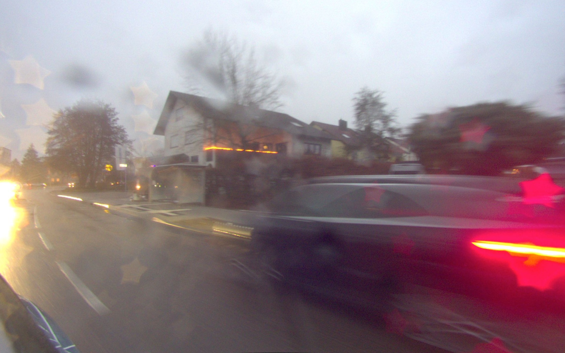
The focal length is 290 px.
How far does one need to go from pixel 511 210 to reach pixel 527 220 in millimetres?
248

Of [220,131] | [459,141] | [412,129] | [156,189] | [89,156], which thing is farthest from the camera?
[89,156]

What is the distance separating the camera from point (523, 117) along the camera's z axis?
9.23 m

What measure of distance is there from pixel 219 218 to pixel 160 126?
2774 cm

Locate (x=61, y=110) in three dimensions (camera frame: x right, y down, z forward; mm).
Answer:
(-43123, -12549, 58583)

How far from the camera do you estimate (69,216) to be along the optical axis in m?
13.8

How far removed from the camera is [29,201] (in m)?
23.9

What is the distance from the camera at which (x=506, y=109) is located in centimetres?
968

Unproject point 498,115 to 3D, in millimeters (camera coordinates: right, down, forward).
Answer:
(7084, -1870, 9452)

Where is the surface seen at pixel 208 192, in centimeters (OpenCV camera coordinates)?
(-484, 118, 2054)

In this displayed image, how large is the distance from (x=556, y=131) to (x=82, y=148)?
55420 millimetres

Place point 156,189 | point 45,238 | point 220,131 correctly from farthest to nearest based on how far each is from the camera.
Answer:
1. point 220,131
2. point 156,189
3. point 45,238

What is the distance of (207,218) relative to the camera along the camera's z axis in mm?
12170

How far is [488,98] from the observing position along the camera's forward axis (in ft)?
32.5

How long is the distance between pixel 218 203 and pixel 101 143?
135 ft

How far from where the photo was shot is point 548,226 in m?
2.13

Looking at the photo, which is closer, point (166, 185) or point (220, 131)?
point (166, 185)

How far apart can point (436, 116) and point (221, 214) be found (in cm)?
926

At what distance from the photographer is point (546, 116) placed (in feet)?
30.6

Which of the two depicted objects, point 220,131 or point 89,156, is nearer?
point 220,131

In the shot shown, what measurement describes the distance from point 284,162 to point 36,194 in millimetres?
17731

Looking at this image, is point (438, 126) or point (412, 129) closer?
point (438, 126)

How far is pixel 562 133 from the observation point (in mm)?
8773
